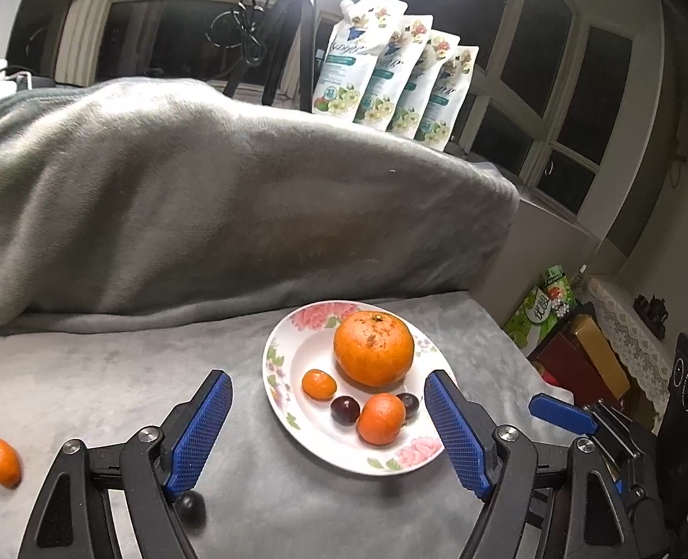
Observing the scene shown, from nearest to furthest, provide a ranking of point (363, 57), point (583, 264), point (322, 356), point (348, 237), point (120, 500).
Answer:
point (120, 500), point (322, 356), point (348, 237), point (363, 57), point (583, 264)

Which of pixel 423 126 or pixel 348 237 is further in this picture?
pixel 423 126

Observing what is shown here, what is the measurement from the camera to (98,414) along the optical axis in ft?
0.489

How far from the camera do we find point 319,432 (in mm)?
195

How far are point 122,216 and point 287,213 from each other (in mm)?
140

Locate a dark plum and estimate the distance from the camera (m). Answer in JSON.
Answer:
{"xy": [191, 505], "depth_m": 0.130}

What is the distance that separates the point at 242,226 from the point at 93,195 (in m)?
0.126

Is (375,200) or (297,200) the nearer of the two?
(297,200)

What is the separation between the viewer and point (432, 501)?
17.8cm

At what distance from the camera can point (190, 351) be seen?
0.230 meters

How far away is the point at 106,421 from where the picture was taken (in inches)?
5.84

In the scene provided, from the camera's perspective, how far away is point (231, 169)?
0.195 meters

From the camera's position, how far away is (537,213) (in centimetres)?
46.4

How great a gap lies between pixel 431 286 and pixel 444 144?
267 millimetres

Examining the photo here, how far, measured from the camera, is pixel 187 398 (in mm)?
194

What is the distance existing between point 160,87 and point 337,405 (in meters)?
0.287

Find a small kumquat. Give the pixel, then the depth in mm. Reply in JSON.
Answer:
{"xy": [318, 385], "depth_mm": 225}

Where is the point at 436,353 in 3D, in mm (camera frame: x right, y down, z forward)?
(95, 74, 286)

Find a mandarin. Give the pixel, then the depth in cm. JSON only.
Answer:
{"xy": [381, 419], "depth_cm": 19.7}

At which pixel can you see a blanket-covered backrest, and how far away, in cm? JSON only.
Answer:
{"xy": [190, 206], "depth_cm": 19.8}

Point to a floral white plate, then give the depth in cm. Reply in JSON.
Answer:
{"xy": [286, 408], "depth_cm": 19.4}

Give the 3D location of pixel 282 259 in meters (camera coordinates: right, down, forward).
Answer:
(-0.058, -0.019, 0.280)
